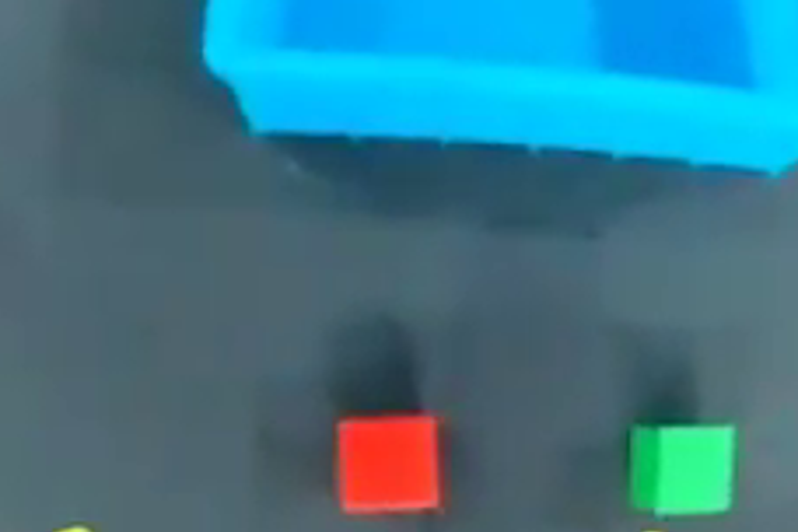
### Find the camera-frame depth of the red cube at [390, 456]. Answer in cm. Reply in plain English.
Approximately 23.3 cm.

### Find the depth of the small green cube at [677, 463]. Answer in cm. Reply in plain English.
Approximately 23.2 cm.

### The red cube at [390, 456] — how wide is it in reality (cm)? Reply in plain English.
My estimate is 3.2 cm.

